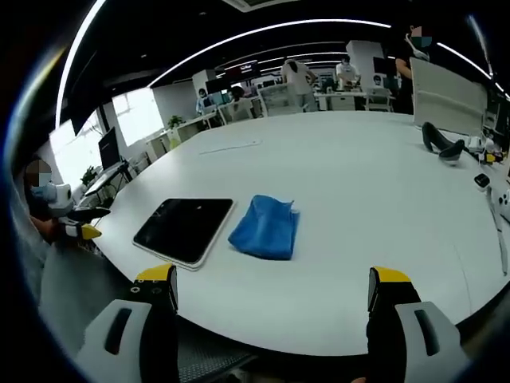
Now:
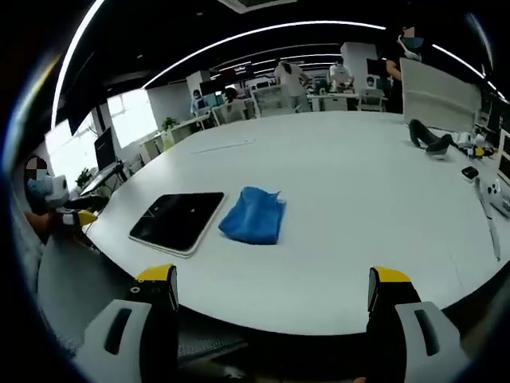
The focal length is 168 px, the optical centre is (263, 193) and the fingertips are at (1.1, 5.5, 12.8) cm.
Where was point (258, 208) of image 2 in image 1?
[270, 218]
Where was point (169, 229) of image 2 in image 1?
[176, 237]
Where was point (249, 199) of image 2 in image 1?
[261, 209]
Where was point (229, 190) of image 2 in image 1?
[238, 197]
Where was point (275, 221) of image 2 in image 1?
[289, 234]
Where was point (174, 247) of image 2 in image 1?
[181, 259]
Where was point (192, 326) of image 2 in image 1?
[199, 344]
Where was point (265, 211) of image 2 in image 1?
[278, 222]
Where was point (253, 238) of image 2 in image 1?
[266, 253]
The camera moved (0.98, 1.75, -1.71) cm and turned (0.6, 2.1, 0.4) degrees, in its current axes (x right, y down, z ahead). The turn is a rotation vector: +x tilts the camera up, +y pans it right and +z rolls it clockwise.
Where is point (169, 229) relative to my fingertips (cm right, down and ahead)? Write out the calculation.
Same point in image 1: (176, 237)
Lens distortion: too large to triangulate
Depth by eye ≈ 28.7 cm
Right of the camera ≈ -18.5 cm
Down from the camera ≈ 7.0 cm
Offset = (right, down, depth) − fingertips = (-18.5, 7.0, 28.7) − (1.1, 5.5, 12.8) = (-19.6, 1.5, 15.9) cm
Is that point where the fingertips would close? no
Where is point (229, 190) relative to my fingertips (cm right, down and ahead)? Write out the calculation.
Same point in image 1: (238, 197)
Lens distortion: small
With the camera's turn undone = (238, 197) rotated by (-0.6, -2.1, -0.4) degrees = (232, 199)
Disparity in y = 199 − 190 = 9 px, too small to triangulate
Depth by eye ≈ 36.6 cm
Right of the camera ≈ -7.7 cm
Down from the camera ≈ -0.8 cm
Offset = (right, down, depth) − fingertips = (-7.7, -0.8, 36.6) − (1.1, 5.5, 12.8) = (-8.8, -6.3, 23.8) cm
Is that point where the fingertips would close? no
